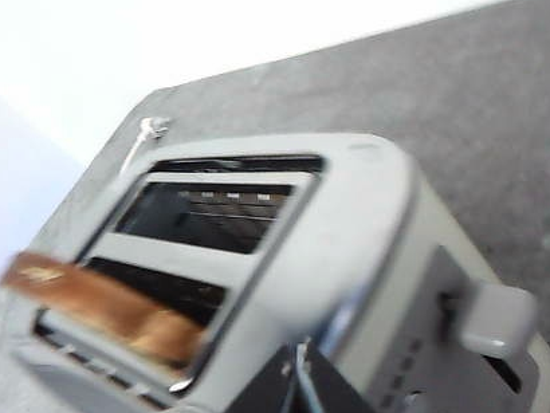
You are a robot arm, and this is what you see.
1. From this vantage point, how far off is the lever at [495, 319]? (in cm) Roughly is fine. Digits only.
21
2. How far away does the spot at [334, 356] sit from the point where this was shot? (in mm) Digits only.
191
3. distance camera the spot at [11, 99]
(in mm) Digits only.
1394
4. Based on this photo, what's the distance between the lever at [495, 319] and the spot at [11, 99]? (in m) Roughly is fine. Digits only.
1.39
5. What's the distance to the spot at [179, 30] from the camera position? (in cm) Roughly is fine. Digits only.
88
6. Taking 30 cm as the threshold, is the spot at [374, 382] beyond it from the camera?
no
